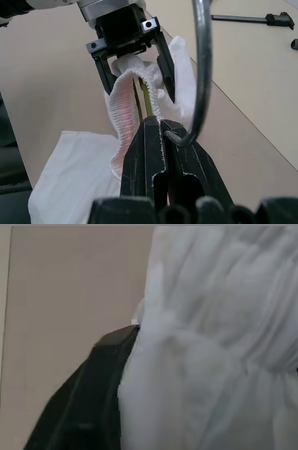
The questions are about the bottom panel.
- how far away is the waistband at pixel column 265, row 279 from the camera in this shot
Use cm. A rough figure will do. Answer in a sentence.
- The depth is 6 centimetres.
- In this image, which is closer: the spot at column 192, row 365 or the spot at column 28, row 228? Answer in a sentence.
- The spot at column 192, row 365 is nearer.
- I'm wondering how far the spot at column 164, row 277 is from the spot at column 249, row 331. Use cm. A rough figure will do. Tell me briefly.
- About 2 centimetres.
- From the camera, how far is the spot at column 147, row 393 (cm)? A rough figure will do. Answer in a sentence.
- The depth is 7 centimetres.
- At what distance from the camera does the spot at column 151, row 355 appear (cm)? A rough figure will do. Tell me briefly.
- About 7 centimetres.
